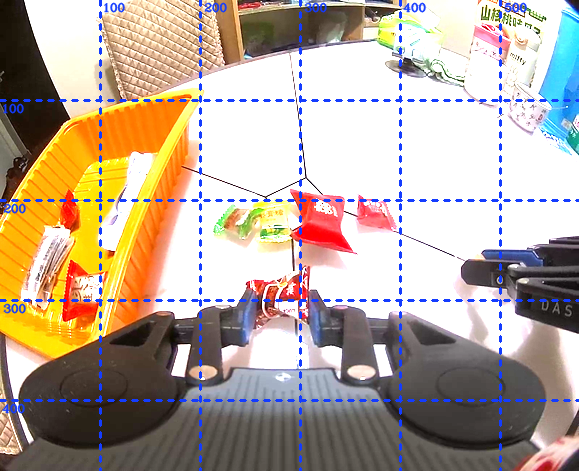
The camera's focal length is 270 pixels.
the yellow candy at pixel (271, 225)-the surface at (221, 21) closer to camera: The yellow candy at pixel (271, 225)
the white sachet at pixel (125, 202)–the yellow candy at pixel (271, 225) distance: 139 mm
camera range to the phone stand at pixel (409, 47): 376 mm
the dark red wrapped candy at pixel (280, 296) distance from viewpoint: 150 mm
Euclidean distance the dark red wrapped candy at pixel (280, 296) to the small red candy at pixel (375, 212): 104 mm
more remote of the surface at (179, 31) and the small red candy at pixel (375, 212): The surface at (179, 31)
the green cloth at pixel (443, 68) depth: 389 mm
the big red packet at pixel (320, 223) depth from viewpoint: 185 mm
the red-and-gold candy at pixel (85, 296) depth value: 155 mm
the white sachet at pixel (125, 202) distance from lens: 218 mm
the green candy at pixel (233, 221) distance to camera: 208 mm
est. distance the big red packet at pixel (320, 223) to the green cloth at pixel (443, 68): 469 mm
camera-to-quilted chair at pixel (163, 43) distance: 747 mm
